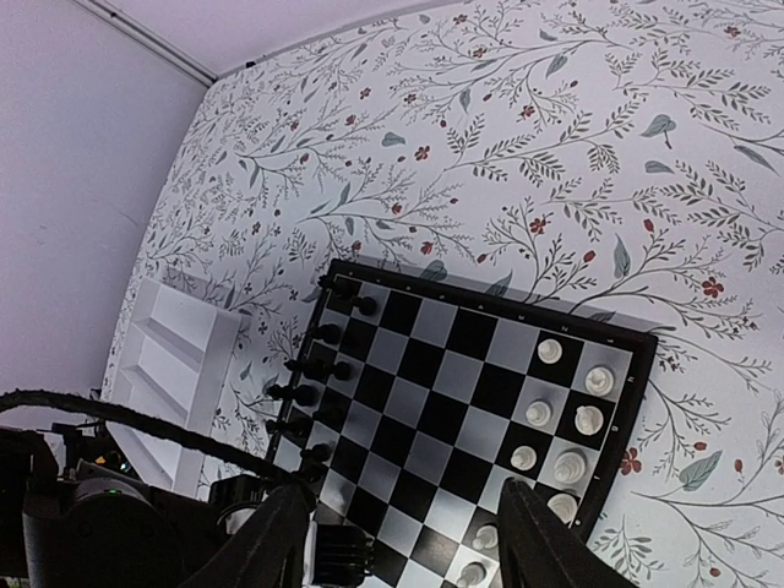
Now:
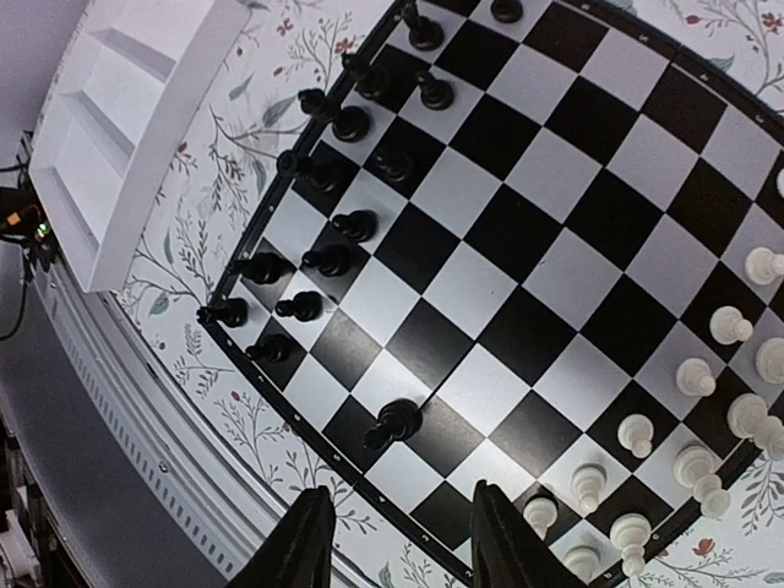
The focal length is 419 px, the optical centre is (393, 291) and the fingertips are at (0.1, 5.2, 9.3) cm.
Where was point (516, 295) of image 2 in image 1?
[402, 474]
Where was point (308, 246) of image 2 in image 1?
[297, 468]
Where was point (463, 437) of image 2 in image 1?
[397, 562]
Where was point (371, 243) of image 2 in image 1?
[327, 461]
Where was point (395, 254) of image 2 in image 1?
[339, 464]
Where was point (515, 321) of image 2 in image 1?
[405, 488]
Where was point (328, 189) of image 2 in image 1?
[300, 434]
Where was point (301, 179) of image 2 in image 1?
[284, 432]
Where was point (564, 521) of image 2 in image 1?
out of view
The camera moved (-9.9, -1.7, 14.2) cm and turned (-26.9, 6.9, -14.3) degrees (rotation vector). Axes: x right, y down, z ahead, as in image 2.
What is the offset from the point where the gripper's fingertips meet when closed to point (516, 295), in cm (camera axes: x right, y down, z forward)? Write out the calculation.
Match in image 1: (402, 474)
Lens distortion: small
Without the rotation = (402, 474) rotated by (26.9, -6.9, 14.3) degrees = (334, 260)
Shift in x = 334 - 516 = -182 px
Pixels from centre = 334 - 393 = -59 px
Depth = (focal length × move right - pixels from centre × move ahead) / shift = (419 × (-9.9) - (-59) × 14.2) / (-182) = (-4148.1 - (-837.8)) / (-182) = -3310.3 / (-182) = 18.2 cm
Right of the camera ≈ 5.5 cm
Down from the camera ≈ 0.2 cm
From the fingertips = (right, down, depth) - fingertips = (5.5, 0.2, 18.2) - (0.1, 5.2, 9.3) = (5.4, -5.0, 8.9) cm
Would the fingertips close on that exact spot? no
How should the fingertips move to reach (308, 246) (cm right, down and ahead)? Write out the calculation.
Match in image 1: (297, 468)
Lens distortion: too large to triangulate
Estimated depth ≈ 21.5 cm
Right of the camera = (x - centre x) × depth / focal length = (308 - 393) × 21.5 / 419 = -4.4 cm
Down from the camera = (y - centre y) × depth / focal length = (246 - 291) × 21.5 / 419 = -2.3 cm
From the fingertips = (right, down, depth) - fingertips = (-4.4, -2.3, 21.5) - (0.1, 5.2, 9.3) = (-4.5, -7.5, 12.2) cm
Would the fingertips close on that exact spot? no
